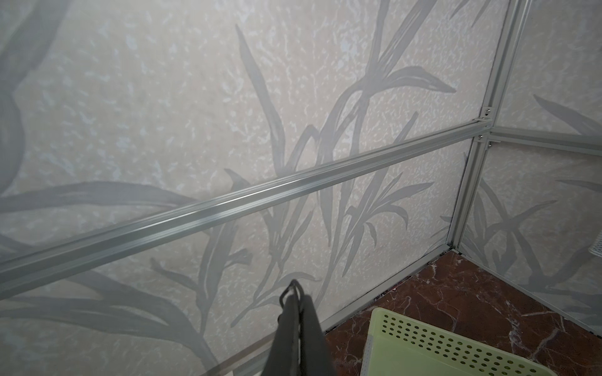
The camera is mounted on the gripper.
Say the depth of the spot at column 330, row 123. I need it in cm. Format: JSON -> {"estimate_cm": 38}
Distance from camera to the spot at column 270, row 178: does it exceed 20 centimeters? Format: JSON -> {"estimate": true}
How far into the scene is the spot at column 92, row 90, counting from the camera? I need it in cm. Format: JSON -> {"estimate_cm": 22}
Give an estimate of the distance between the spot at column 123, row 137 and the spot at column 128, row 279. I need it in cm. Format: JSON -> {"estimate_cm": 19}
